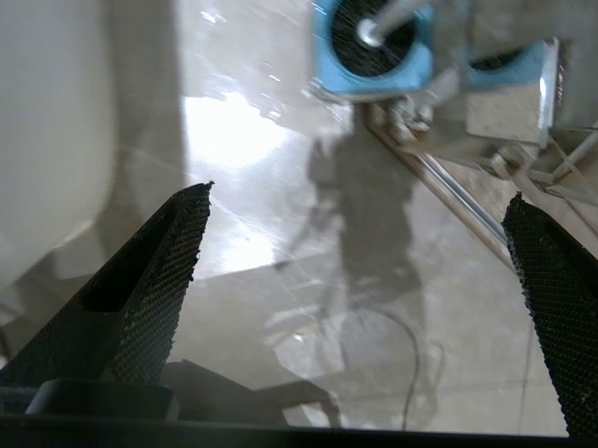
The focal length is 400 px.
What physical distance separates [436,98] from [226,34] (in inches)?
11.13

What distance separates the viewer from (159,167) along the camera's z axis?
0.534 metres

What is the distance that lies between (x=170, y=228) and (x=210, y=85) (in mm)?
449

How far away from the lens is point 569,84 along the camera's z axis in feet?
0.646

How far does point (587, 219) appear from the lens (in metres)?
0.565

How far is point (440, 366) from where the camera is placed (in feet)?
2.044

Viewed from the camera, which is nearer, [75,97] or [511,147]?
[511,147]

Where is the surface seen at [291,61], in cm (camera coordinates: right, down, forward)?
(-1.0, -20.7, 50.7)

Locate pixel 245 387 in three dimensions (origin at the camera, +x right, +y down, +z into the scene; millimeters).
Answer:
(-83, 254, 622)

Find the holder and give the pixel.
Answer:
(326, 60)

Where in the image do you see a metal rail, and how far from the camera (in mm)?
[456, 191], 518 mm

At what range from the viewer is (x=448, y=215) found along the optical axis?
0.568m

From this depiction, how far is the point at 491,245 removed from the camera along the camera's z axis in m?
0.570

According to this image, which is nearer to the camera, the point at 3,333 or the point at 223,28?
the point at 223,28

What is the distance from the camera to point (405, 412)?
637 millimetres

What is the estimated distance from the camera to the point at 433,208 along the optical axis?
1.851 ft

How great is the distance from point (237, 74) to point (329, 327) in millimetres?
378

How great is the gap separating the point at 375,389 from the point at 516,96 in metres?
0.523

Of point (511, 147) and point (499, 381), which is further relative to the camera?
point (499, 381)
